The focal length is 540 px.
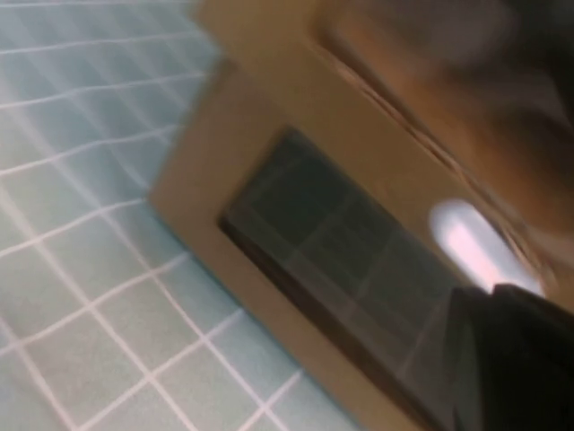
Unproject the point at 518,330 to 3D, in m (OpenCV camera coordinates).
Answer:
(0.040, 0.018, 0.092)

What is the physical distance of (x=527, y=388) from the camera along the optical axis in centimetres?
7.3

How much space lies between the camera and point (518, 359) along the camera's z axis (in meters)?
0.083

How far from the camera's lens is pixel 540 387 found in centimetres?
7.5

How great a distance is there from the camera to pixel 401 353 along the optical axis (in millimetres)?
321

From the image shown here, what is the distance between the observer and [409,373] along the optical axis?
32.0 centimetres

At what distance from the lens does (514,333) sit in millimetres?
91

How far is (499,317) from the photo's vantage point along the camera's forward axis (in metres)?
0.096

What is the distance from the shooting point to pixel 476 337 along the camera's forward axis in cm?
9.0

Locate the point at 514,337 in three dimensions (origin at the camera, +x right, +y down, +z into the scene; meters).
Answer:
(0.038, 0.019, 0.090)

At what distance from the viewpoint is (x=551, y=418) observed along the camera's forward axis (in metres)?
0.065

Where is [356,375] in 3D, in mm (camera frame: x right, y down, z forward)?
(47, 94, 332)
